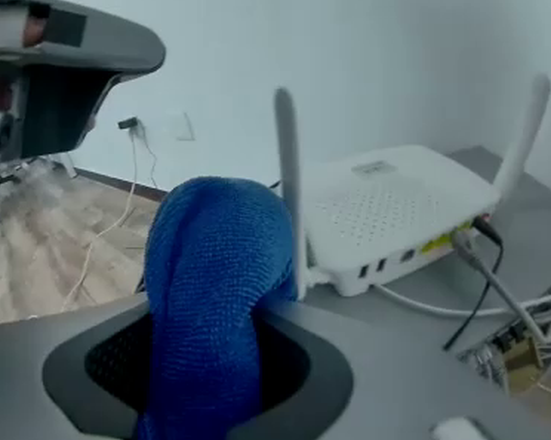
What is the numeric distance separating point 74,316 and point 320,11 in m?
0.489

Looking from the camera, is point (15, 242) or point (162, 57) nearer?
point (162, 57)

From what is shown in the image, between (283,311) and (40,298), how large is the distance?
0.992 metres

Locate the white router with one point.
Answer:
[402,206]

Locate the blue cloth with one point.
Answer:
(205, 329)

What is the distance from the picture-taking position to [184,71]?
18.34 inches

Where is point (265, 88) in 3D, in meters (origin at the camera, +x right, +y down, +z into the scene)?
(-0.009, -0.280, 0.434)

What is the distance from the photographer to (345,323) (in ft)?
0.272

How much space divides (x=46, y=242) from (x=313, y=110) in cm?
131.6

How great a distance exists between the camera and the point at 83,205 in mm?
994

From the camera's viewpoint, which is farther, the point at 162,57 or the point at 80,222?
the point at 80,222

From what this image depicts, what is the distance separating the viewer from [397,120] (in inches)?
15.17

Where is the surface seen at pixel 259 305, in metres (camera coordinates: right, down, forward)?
(-0.005, 0.036, 0.093)

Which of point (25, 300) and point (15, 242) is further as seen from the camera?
point (15, 242)

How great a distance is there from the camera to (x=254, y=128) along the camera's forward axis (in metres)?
0.511

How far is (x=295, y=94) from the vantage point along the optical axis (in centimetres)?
42.3

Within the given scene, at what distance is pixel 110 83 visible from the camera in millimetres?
98

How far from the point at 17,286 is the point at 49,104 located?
1.123 metres

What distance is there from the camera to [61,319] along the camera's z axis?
5.4cm
